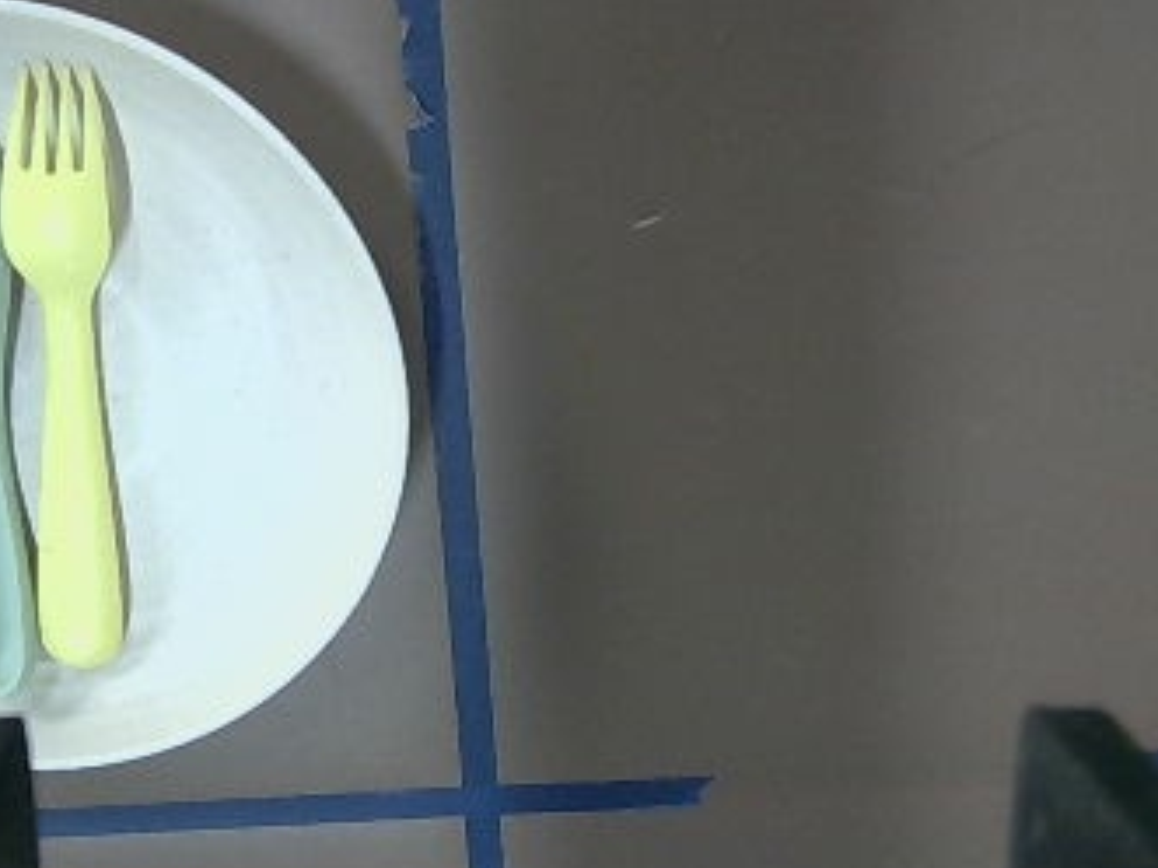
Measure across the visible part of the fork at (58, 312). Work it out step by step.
Real size ≈ 15.4 cm
Edges: (50, 64), (71, 662)
Size in the image = √((71 − 50)² + (662 − 64)²) = 598 px
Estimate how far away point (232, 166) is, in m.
0.38
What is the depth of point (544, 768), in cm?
45.1
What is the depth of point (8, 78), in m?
0.38
